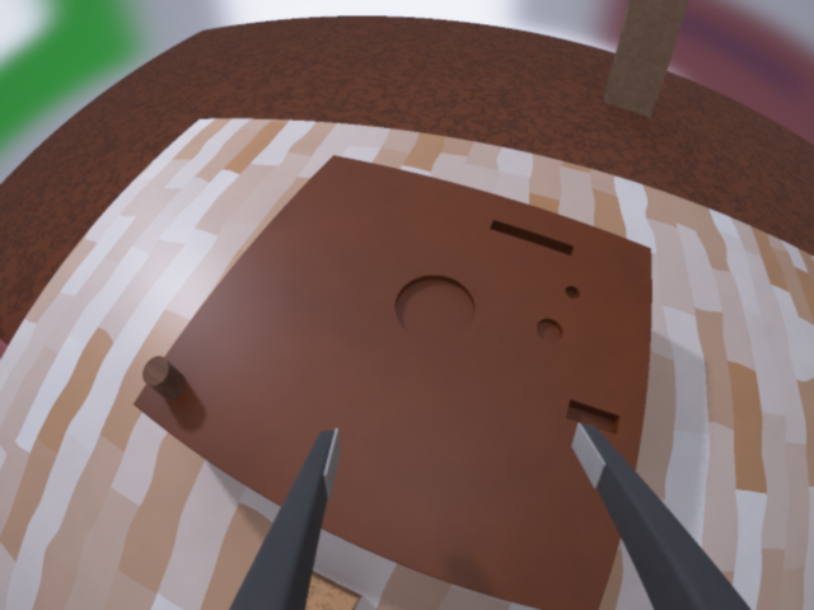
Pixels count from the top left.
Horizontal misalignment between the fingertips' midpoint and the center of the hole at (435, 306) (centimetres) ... 6.5
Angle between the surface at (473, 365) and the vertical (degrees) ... 90
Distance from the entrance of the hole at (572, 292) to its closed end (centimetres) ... 0.4
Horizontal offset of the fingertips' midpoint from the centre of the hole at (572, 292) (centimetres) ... 9.4
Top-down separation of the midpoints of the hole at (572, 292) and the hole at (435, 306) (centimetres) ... 6.3
